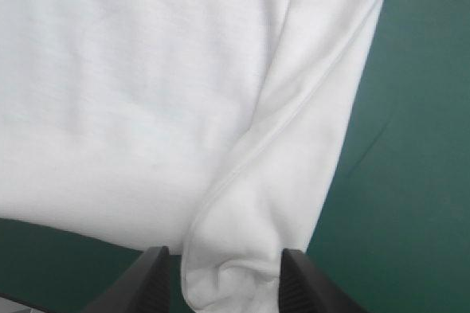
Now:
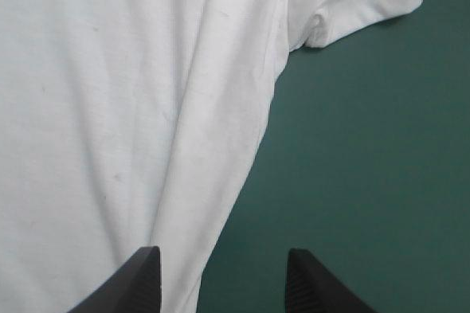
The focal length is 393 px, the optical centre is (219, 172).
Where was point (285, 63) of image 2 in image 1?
out of view
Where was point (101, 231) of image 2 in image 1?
out of view
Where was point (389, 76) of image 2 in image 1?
out of view
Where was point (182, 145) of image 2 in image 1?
out of view
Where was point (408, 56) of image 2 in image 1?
out of view
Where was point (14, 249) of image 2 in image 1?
out of view
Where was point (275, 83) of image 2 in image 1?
out of view
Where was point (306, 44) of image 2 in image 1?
out of view
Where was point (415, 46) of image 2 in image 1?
out of view
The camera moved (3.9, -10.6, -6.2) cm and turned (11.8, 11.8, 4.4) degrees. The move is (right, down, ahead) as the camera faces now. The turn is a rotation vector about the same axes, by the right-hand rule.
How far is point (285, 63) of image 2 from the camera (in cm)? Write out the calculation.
Match in image 1: out of view, so can't triangulate
Estimated depth ≈ 26.7 cm
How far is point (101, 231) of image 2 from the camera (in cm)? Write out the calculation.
Match in image 1: out of view, so can't triangulate
Estimated depth ≈ 24.5 cm
